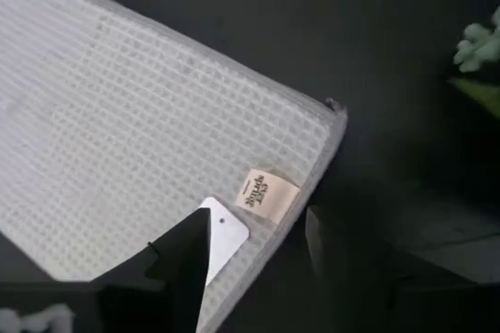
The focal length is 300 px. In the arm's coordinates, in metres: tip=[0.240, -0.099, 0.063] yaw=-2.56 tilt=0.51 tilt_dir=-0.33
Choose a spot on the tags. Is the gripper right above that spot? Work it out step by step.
Tags: pixel (265, 196)
Going straight down, the gripper lands at: (285, 203)
Offset right in the picture ≈ -0.012 m
Offset up in the picture ≈ 0.004 m
Picture right, in the arm's axes = (cos(yaw), sin(yaw)) = (cos(-2.56), sin(-2.56)) = (-0.836, -0.549)
Picture up, in the arm's axes = (-sin(yaw), cos(yaw)) = (0.549, -0.836)
Move = offset right × picture right + offset up × picture up = -0.012 × (-0.836, -0.549) + 0.004 × (0.549, -0.836) = (0.012, 0.003) m
New position = tip + move = (0.240, -0.099) + (0.012, 0.003) = (0.252, -0.096) m
Length of the move = √(0.012² + 0.003²) = 0.012 m
Lined up (within 0.02 m)? 0.012 < 0.02, so yes
